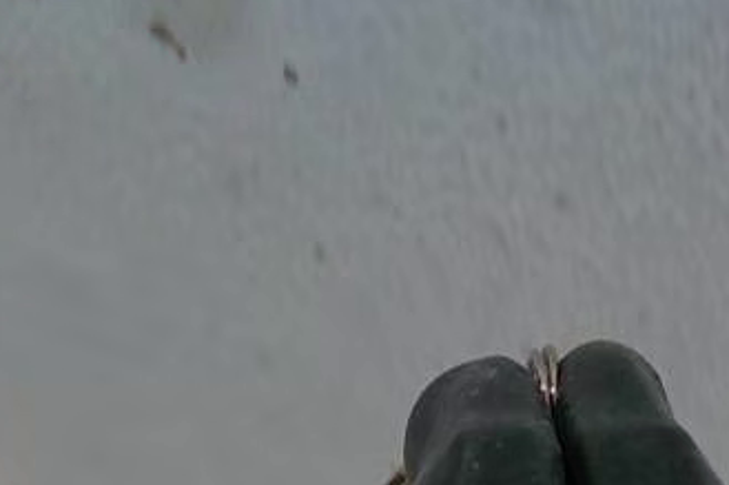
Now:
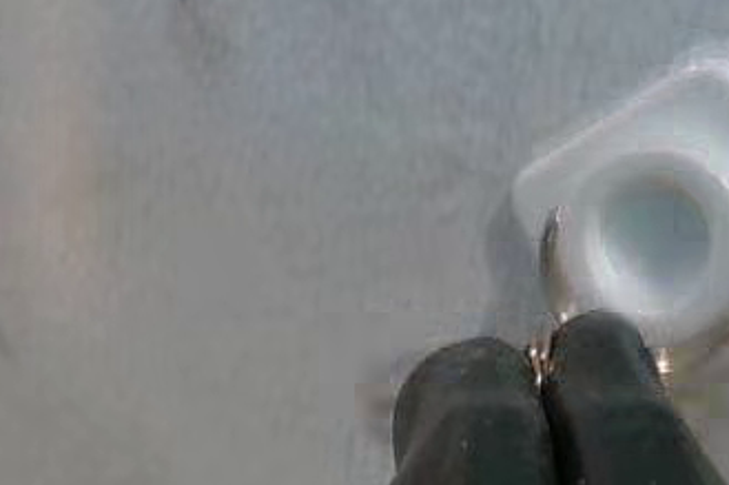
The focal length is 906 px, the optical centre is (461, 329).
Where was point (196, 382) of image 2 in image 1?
out of view
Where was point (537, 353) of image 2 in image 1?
moved
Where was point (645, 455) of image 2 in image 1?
on the gripper
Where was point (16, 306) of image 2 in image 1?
out of view
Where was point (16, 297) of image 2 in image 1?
out of view
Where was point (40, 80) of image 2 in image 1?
out of view
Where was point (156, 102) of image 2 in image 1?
out of view
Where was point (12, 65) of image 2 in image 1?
out of view
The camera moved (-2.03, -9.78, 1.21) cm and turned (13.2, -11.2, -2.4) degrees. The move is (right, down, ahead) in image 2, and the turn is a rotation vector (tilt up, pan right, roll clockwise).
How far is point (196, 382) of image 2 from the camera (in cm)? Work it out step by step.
Same point in image 1: out of view, so can't triangulate
Depth ≈ 20.5 cm
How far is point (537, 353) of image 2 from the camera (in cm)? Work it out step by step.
Same point in image 1: it moved, so can't triangulate
Depth ≈ 11.4 cm
